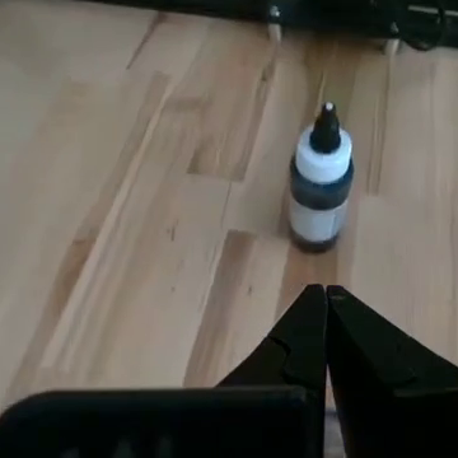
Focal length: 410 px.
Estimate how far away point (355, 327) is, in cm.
7.8
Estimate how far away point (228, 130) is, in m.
0.328
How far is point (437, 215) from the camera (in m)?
0.293
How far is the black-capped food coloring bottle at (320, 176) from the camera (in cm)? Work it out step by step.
True size ~ 3.2 cm
Edge pixels: (290, 176), (351, 178)
Size in the image = sqrt((351 - 290)**2 + (178 - 176)**2) = 61 px
Depth = focal length * true size / size in the image = 410 * 3.2 / 61 = 21.5 cm
